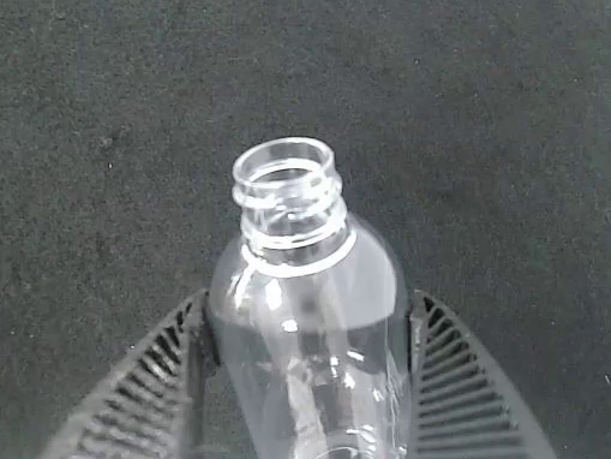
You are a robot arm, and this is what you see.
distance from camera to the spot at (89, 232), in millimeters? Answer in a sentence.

Measured from the camera, the spot at (89, 232) is 232 mm away.

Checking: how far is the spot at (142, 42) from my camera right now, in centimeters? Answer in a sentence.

Measured from the camera, the spot at (142, 42) is 25.3 cm away.

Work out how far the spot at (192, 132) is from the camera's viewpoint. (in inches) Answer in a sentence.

The camera sees the spot at (192, 132) at a depth of 9.5 in.

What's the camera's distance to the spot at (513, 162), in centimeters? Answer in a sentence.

From the viewpoint of this photo, the spot at (513, 162) is 23.7 cm away.

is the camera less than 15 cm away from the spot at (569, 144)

no

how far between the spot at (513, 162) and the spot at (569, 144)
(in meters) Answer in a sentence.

A string stretched from the spot at (513, 162) to the spot at (569, 144) would measure 0.026 m.

